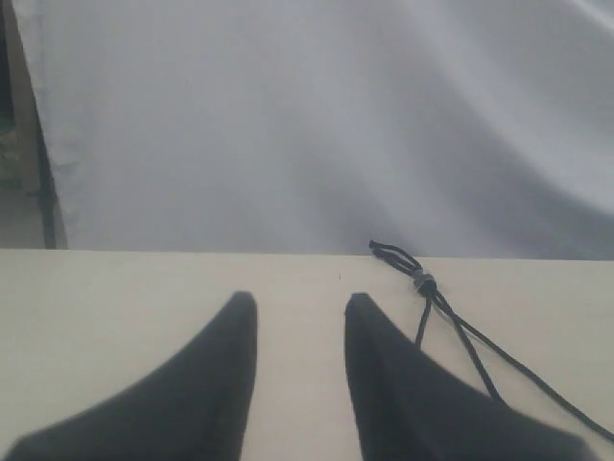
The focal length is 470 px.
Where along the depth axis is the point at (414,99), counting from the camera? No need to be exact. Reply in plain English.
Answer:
The depth is 0.80 m.
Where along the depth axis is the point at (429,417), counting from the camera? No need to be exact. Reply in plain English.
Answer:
The depth is 0.06 m.
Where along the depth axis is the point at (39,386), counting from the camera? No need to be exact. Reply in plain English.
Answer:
The depth is 0.41 m.
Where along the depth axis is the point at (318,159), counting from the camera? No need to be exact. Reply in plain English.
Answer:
The depth is 0.79 m.
